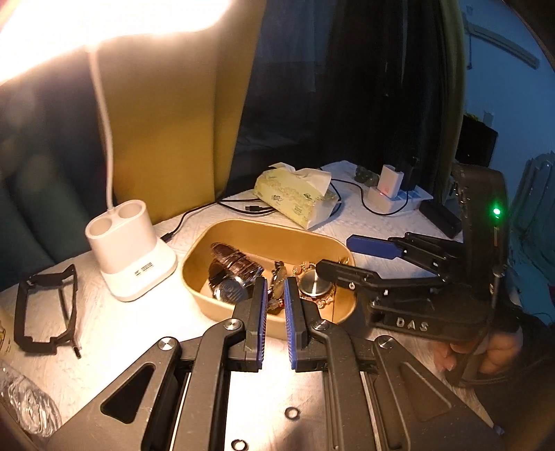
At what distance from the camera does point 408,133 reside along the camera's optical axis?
762 millimetres

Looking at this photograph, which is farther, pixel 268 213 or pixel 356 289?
pixel 268 213

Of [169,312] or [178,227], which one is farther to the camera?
[178,227]

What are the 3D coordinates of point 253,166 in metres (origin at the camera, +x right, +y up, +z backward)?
(-0.050, 0.141, -0.481)

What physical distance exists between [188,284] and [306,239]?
0.138 metres

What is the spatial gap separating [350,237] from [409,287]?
9.9cm

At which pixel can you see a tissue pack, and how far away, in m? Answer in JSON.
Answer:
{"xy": [294, 195], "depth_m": 0.315}

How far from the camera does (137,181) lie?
0.256 metres

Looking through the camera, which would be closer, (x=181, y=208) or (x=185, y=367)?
(x=185, y=367)

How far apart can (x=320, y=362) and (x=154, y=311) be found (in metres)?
0.201

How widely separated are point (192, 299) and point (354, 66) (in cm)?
94.3

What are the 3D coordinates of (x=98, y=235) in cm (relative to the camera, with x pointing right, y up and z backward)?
(-20.8, -1.0, -18.9)

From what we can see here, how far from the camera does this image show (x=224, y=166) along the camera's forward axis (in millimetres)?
361

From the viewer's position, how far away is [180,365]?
0.199 feet

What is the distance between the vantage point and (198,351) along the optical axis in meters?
0.062

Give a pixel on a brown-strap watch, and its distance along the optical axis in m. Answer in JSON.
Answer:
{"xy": [235, 263], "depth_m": 0.165}

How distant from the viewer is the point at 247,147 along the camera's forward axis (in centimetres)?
47.7

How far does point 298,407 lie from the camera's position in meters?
0.133

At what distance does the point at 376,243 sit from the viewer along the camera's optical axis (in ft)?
0.639

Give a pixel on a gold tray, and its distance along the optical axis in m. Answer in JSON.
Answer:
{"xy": [242, 228], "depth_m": 0.253}
